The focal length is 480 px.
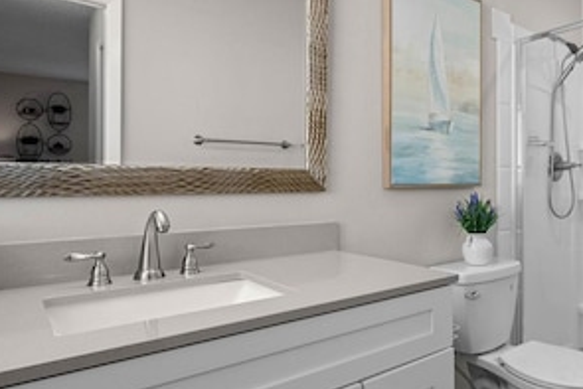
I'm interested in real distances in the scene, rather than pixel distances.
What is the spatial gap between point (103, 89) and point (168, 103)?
17 cm

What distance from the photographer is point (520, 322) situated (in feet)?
7.27

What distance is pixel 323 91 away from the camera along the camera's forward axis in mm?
1680

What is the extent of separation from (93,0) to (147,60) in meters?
0.18

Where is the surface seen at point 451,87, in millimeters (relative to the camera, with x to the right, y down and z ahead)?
(734, -482, 2056)

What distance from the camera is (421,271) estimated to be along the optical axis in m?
1.27

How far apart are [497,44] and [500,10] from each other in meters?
0.18

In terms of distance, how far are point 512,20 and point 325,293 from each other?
6.64ft

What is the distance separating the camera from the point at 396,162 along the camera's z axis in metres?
1.88

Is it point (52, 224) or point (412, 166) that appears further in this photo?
point (412, 166)

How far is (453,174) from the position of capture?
2.06m

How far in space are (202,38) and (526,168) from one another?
5.58ft

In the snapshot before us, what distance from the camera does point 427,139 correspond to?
198 centimetres

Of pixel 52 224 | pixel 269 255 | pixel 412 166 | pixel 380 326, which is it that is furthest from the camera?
pixel 412 166

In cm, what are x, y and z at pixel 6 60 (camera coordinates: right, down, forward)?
(-65, -32, 129)

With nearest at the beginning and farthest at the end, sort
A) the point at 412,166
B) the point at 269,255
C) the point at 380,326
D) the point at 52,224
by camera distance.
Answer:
the point at 380,326 → the point at 52,224 → the point at 269,255 → the point at 412,166

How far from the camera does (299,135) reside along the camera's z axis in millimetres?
1661

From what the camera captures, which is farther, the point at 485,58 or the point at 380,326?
the point at 485,58

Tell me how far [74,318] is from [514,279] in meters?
1.65

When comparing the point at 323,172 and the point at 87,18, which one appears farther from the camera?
the point at 323,172

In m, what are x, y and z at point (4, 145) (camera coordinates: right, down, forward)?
(-0.65, -0.12, 1.29)

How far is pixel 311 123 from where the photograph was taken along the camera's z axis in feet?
5.48

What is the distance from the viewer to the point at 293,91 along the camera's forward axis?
1.65m
